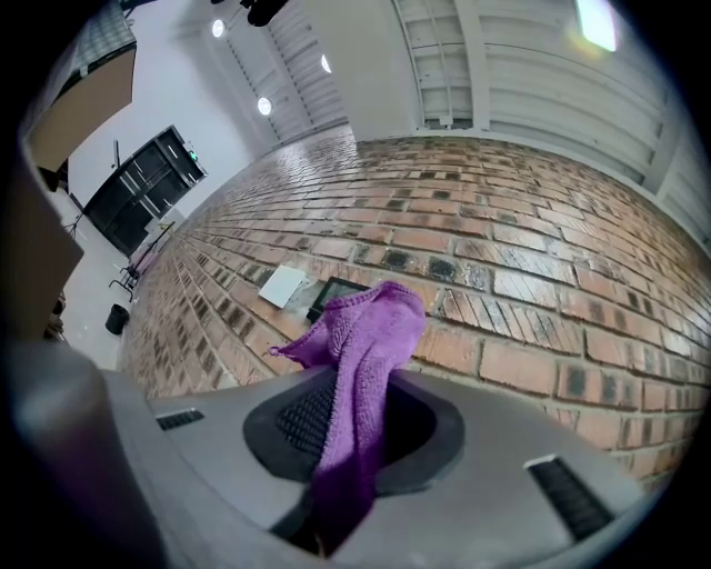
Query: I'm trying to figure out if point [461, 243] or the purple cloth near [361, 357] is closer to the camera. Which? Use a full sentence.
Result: Of point [461, 243] and the purple cloth near [361, 357], the lower depth value goes to the purple cloth near [361, 357].
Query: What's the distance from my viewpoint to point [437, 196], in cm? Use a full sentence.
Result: The estimated depth of point [437, 196] from the camera is 37.6 centimetres.
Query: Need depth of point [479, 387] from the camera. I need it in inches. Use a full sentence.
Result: From the viewpoint of this photo, point [479, 387] is 6.1 inches away.
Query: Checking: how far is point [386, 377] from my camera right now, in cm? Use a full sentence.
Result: From the viewpoint of this photo, point [386, 377] is 8.1 centimetres away.
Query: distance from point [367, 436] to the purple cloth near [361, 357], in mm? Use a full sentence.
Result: The Euclidean distance from point [367, 436] to the purple cloth near [361, 357] measures 43 millimetres.
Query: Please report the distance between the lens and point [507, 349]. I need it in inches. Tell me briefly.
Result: The depth of point [507, 349] is 6.4 inches.
